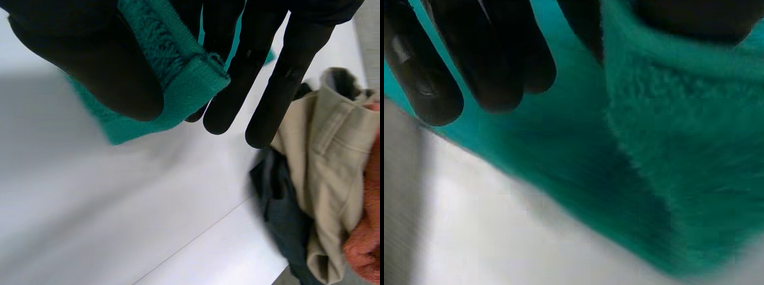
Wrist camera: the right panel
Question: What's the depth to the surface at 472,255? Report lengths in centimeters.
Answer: 21.5 centimeters

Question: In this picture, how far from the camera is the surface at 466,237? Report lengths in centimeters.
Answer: 22.1 centimeters

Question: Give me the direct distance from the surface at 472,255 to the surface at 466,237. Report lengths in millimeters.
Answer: 11 millimeters

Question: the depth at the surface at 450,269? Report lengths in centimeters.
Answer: 21.6 centimeters

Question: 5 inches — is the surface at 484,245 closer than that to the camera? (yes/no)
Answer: no

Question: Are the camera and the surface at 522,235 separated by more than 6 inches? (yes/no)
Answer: yes

